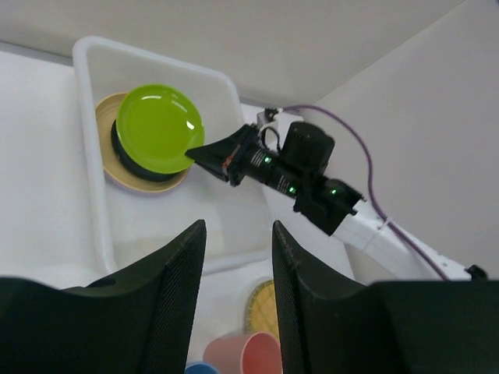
<question>Is the pink-red cup right of the gripper or left of it? Answer in JSON.</question>
<answer>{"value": "left"}</answer>
<question>What lateral offset do the fingertips have to make up to be aligned with the white plastic bin at pixel (x=134, y=225)? Use centimeters. Answer in JSON. Use signs: + is right.</question>
<answer>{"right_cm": -19.7}</answer>
<question>What forward advance puts the fingertips level with the white plastic bin at pixel (x=134, y=225)? Use centimeters. Answer in JSON.</question>
<answer>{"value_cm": 20.8}</answer>
<question>Range to the pink-red cup? Use centimeters. Answer in JSON.</question>
<answer>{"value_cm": 46.0}</answer>
<question>Side of the lime green plate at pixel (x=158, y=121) with respect to the end effector: left or right? Answer in JSON.</question>
<answer>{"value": "left"}</answer>
